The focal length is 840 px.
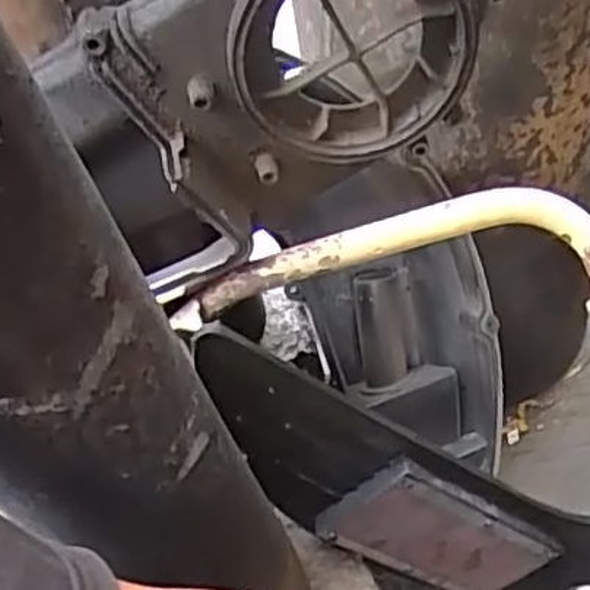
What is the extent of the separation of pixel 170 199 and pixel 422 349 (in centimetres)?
26.8

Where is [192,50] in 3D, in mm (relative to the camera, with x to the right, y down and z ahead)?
(-52, -128, 468)

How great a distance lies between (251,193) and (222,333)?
4.09 inches

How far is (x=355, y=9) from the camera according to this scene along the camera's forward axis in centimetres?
57.4

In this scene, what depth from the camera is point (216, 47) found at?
1.514ft

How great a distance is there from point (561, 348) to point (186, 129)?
467mm

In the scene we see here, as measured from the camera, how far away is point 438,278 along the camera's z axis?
2.220 ft

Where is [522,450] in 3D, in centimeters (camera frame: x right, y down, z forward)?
(22.5, 15.4, 80.4)

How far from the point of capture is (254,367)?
1.668 feet

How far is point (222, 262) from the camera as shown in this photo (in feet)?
1.767

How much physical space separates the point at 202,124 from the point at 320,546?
32.7 centimetres

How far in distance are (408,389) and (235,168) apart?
24.8cm

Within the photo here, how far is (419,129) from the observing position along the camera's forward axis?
52.2cm

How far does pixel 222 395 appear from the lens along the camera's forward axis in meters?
0.523

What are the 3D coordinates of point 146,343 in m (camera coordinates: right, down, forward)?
(-0.061, 0.021, 0.364)

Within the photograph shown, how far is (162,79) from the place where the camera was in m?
0.481

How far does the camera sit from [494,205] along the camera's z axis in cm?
51.5

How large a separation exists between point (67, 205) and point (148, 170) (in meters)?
0.222
